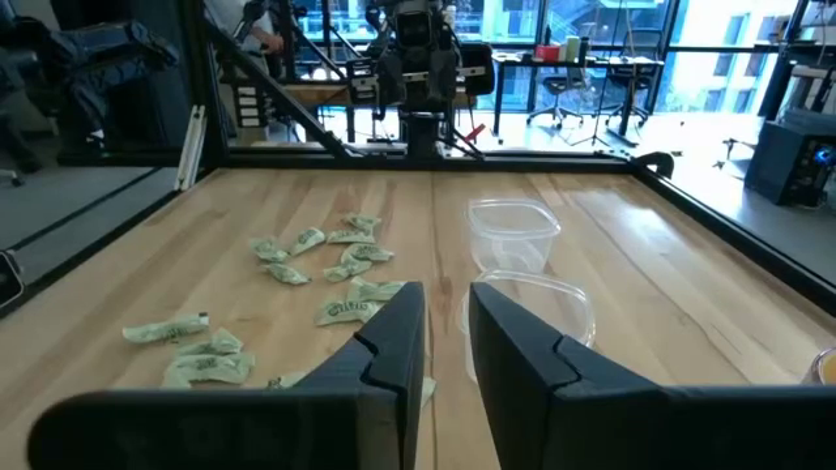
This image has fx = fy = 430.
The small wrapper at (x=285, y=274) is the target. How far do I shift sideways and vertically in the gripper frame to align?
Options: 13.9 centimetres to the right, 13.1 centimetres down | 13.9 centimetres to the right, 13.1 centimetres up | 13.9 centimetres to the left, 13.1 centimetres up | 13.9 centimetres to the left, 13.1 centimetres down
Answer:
13.9 centimetres to the left, 13.1 centimetres down
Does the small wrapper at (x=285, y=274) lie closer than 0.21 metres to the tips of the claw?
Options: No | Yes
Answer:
No
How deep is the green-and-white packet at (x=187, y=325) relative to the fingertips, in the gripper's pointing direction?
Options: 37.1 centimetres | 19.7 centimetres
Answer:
19.7 centimetres
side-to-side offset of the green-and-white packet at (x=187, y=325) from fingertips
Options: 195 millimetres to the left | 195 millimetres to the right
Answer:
195 millimetres to the left
